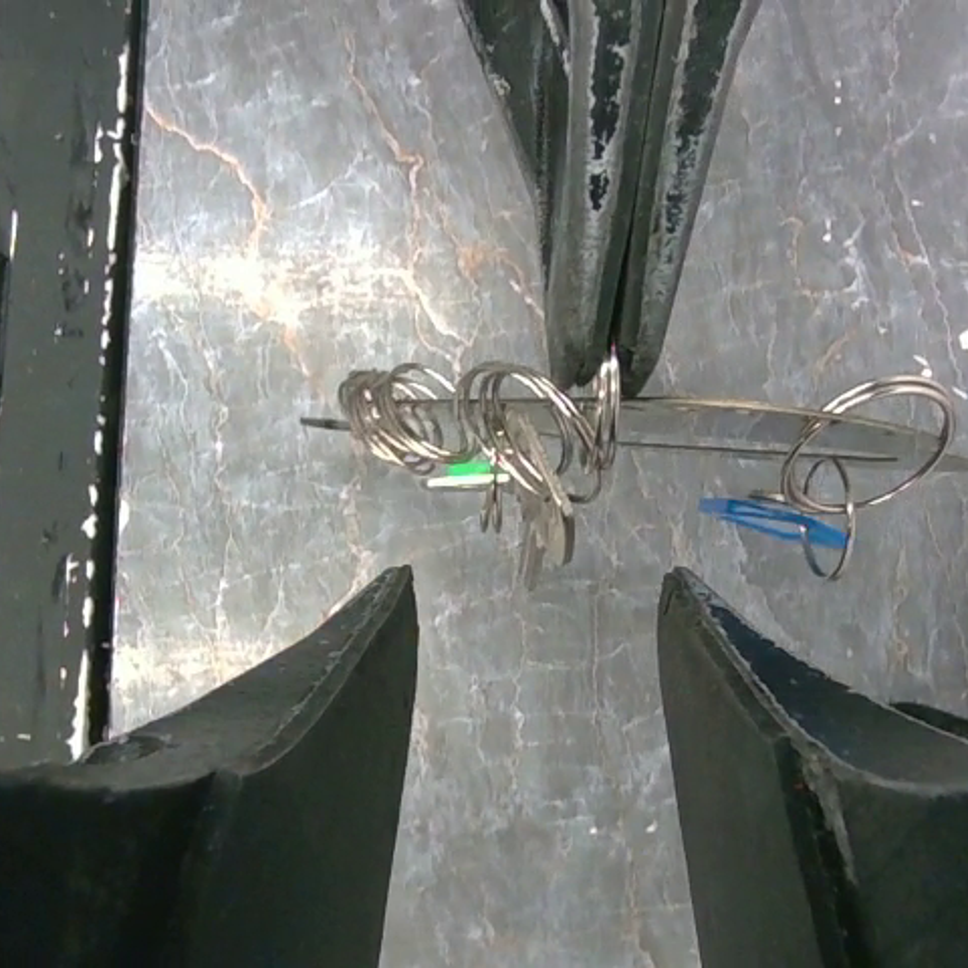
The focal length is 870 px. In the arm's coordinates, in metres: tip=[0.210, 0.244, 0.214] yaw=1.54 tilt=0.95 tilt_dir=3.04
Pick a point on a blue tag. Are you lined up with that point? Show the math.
Blue tag: pixel (761, 515)
Going straight down, the gripper lands at: (493, 560)
Gap right in the image ≈ 0.109 m
Gap up in the image ≈ 0.018 m
Image right, in the arm's axes = (cos(yaw), sin(yaw)) = (cos(1.54), sin(1.54)) = (0.031, 1.000)
Image up, in the arm's axes = (-sin(yaw), cos(yaw)) = (-1.000, 0.031)
Move = gap right × image right + gap up × image up = 0.109 × (0.031, 1.000) + 0.018 × (-1.000, 0.031) = (-0.015, 0.110) m
New position = tip + move = (0.210, 0.244) + (-0.015, 0.110) = (0.195, 0.354) m
Length of the move = √((-0.015)² + 0.110²) = 0.111 m
Lined up (within 0.02 m)? 0.111 ≥ 0.02, so no
